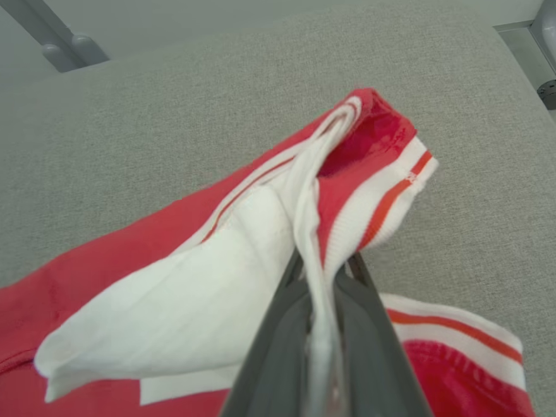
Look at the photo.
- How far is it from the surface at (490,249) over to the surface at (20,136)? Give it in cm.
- about 43.4 cm
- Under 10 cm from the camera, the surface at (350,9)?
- nope
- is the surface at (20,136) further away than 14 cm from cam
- yep
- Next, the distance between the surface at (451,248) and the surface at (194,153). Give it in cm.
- about 21.6 cm
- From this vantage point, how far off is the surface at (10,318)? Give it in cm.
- about 22.6 cm
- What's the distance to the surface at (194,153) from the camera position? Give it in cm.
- about 27.5 cm
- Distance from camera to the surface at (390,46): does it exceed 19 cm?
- yep
